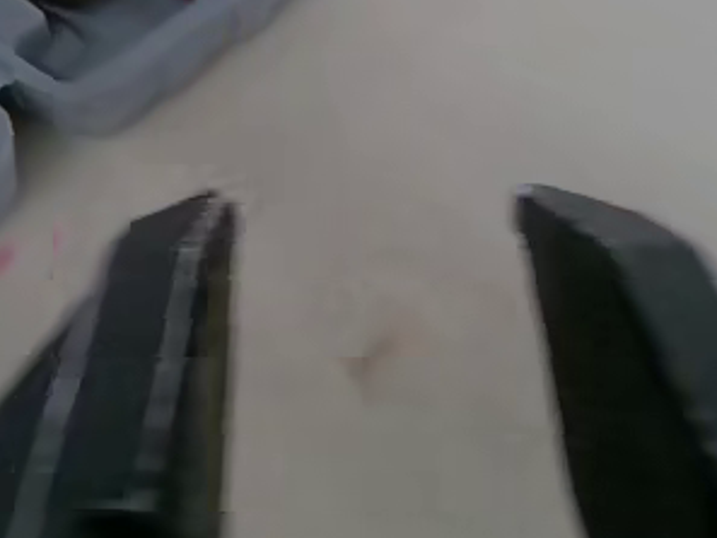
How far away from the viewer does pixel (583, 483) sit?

Approx. 3.3 inches

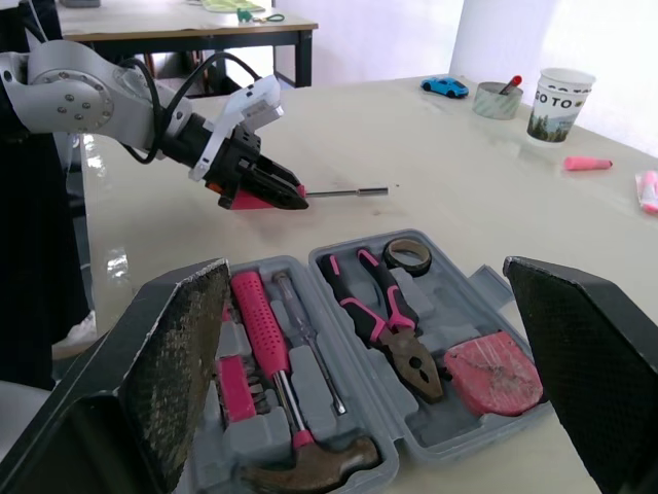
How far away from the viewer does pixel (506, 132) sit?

Approx. 27.5 inches

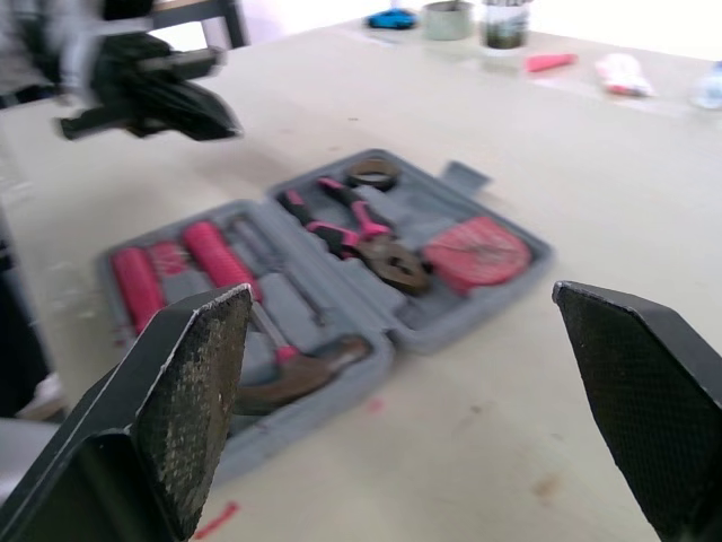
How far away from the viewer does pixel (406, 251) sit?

Approx. 11.3 inches

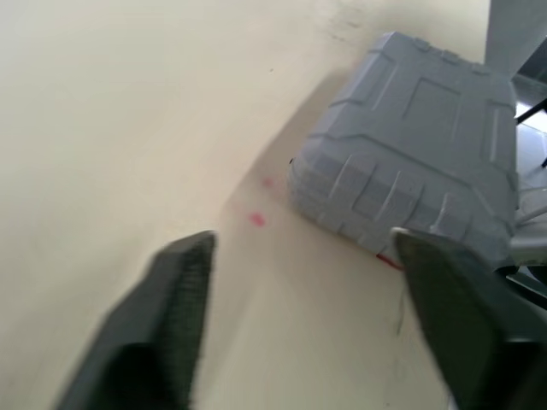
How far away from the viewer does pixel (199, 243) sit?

Approx. 3.5 inches

